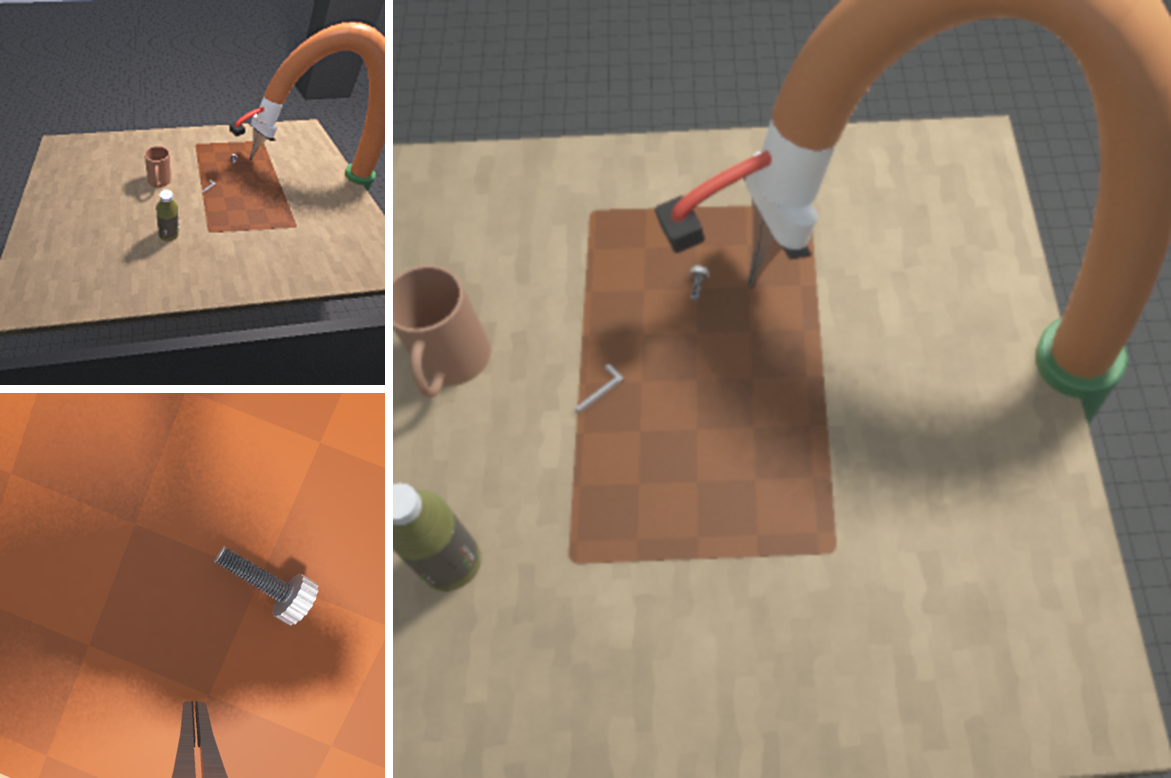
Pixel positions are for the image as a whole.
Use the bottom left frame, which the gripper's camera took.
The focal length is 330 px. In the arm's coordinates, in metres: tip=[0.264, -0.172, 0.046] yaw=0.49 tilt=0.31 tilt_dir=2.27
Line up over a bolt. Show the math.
Bolt: at (286, 594)
Going straight down, the gripper lands at: (194, 692)
Error right in the image ≈ 0.033 m
Error up in the image ≈ 0.046 m
Image right, in the arm's axes = (cos(yaw), sin(yaw)) = (cos(0.49), sin(0.49)) = (0.882, 0.471)
Image up, in the arm's axes = (-sin(yaw), cos(yaw)) = (-0.471, 0.882)
Move = error right × image right + error up × image up = 0.033 × (0.882, 0.471) + 0.046 × (-0.471, 0.882) = (0.007, 0.056) m
Target = tip + move = (0.264, -0.172) + (0.007, 0.056) = (0.271, -0.116) m
Length of the move = √(0.007² + 0.056²) = 0.056 m
Lined up to begin with (within 0.02 m)? 0.056 ≥ 0.02, so no
